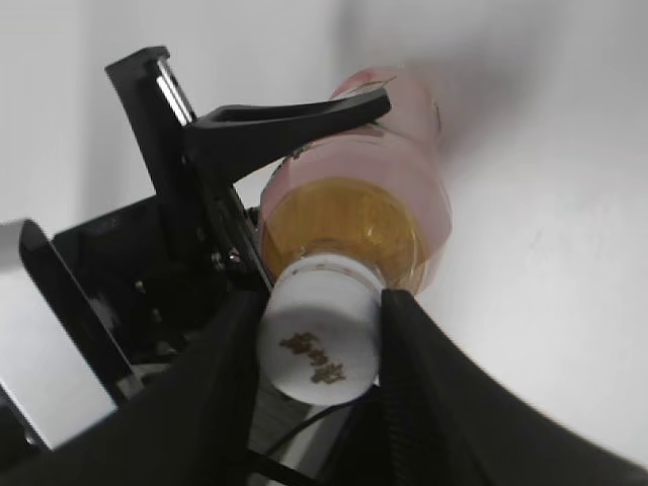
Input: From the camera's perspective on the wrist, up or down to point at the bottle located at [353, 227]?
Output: up
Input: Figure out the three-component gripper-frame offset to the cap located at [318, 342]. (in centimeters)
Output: left by 0.1; down by 0.1; back by 0.5
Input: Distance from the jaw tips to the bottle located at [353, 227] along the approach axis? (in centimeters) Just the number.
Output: 3.5
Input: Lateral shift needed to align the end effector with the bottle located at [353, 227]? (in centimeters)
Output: right by 1.0
